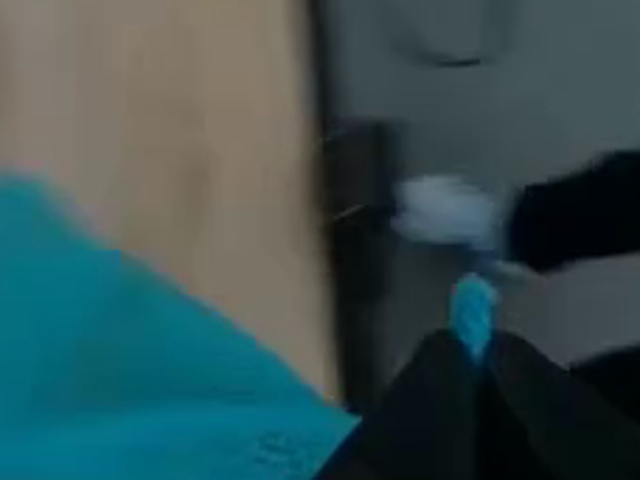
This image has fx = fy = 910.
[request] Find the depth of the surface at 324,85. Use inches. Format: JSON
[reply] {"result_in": 19.4}
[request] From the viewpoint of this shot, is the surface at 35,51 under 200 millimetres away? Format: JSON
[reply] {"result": false}
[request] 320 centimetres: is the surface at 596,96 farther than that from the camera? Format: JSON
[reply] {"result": false}
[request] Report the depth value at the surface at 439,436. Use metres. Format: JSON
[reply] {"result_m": 0.075}
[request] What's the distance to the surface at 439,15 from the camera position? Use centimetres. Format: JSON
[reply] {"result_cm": 148.9}
